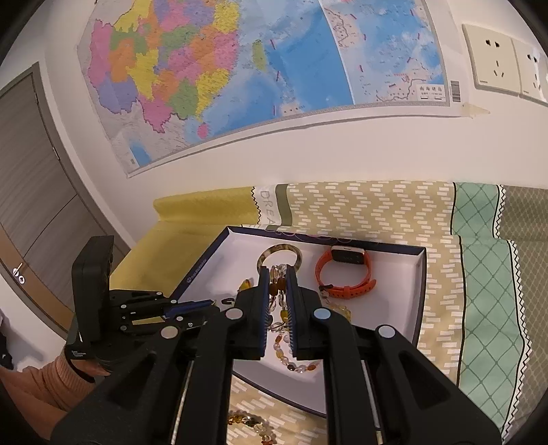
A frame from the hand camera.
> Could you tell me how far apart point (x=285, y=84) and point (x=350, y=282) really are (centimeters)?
around 27.1 cm
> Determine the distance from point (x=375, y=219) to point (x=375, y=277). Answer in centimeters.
around 11.4 cm
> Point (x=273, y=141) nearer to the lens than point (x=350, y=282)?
no
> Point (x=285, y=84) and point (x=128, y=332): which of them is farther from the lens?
point (x=285, y=84)
